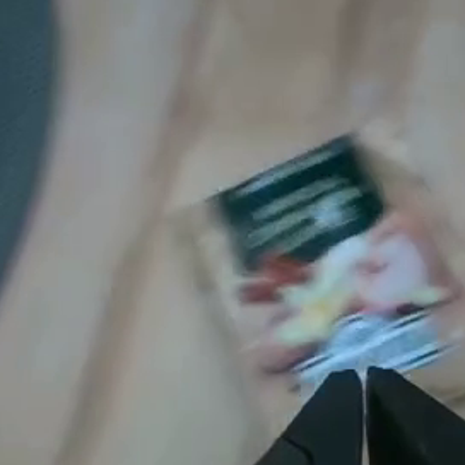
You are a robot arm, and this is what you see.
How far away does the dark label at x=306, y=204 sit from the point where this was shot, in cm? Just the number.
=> 14.7
